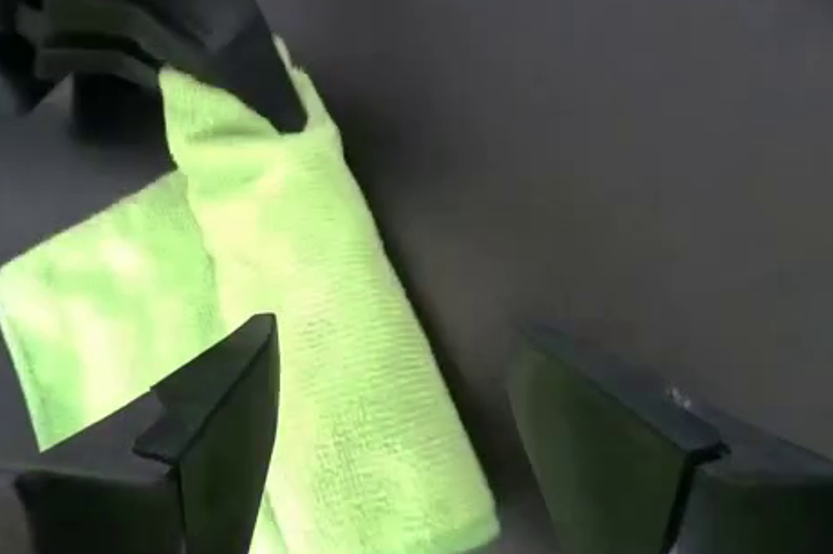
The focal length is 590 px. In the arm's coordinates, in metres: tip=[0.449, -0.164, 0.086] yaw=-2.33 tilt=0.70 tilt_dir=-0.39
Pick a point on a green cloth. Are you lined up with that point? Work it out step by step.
Green cloth: at (244, 239)
Where the gripper would land if lowered straight down: (461, 381)
Gap right in the picture ≈ -0.063 m
Gap up in the picture ≈ 0.044 m
Picture right, in the arm's axes = (cos(yaw), sin(yaw)) = (cos(-2.33), sin(-2.33)) = (-0.688, -0.725)
Picture up, in the arm's axes = (-sin(yaw), cos(yaw)) = (0.725, -0.688)
Move = gap right × picture right + gap up × picture up = -0.063 × (-0.688, -0.725) + 0.044 × (0.725, -0.688) = (0.075, 0.015) m
Goal = tip + move = (0.449, -0.164) + (0.075, 0.015) = (0.524, -0.149) m
Length of the move = √(0.075² + 0.015²) = 0.076 m
Lined up (within 0.02 m)? 0.076 ≥ 0.02, so no
